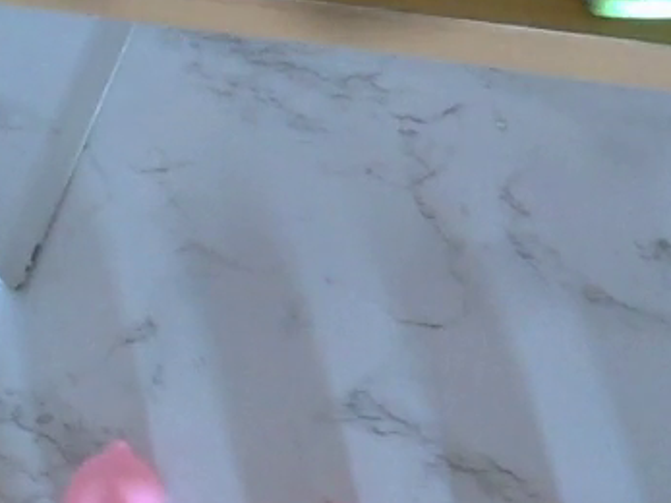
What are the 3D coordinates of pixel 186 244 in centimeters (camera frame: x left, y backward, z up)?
(5.8, -30.2, 0.2)

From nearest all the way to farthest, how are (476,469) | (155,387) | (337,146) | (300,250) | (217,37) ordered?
(476,469)
(155,387)
(300,250)
(337,146)
(217,37)

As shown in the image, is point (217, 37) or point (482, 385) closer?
point (482, 385)

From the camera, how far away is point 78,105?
0.34 m

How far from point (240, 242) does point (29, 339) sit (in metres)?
0.09

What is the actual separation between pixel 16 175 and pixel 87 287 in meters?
0.07

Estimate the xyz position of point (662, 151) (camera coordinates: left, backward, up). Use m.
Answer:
(-0.134, -0.304, 0.041)

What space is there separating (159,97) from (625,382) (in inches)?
8.83

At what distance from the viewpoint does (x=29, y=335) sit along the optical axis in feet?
0.95

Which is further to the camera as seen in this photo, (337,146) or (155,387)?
(337,146)

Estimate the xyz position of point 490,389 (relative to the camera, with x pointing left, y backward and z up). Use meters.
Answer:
(-0.055, -0.265, -0.049)

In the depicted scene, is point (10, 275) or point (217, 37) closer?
point (10, 275)

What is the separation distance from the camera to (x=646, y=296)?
27.6 centimetres

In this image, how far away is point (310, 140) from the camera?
1.052ft

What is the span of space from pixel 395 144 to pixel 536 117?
2.39 inches

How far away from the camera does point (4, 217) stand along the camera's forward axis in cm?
31.5

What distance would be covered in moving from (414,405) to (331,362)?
1.33 inches

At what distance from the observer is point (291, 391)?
27.1 cm

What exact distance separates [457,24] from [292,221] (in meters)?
0.18

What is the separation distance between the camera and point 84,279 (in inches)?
11.77

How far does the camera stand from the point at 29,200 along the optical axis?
0.32m

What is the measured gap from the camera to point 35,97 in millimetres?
343

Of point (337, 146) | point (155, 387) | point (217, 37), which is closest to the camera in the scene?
point (155, 387)
